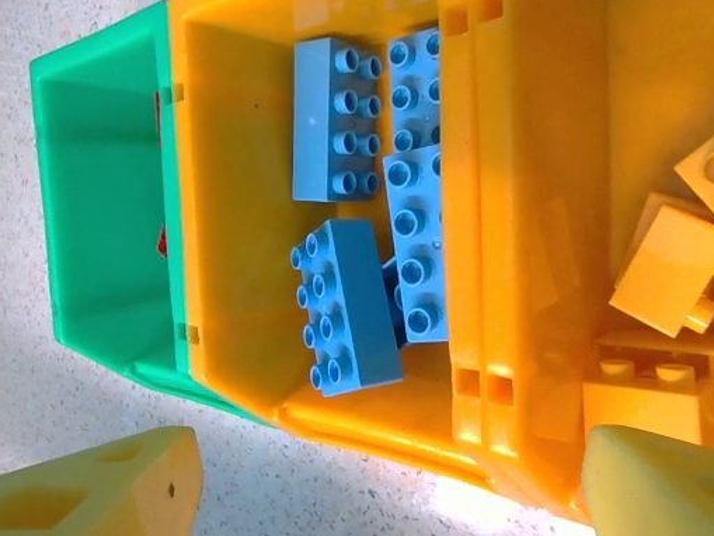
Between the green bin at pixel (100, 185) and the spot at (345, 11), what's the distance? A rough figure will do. I'd say 173 mm.
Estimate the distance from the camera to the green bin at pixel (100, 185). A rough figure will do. Roughly 291 mm.
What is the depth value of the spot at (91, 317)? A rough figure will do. Estimated at 293 mm.
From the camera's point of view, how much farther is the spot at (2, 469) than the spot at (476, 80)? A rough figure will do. 473 mm behind.
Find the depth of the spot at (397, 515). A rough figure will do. Estimated at 260 mm.
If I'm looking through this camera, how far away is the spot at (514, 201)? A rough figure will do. Around 123 mm.
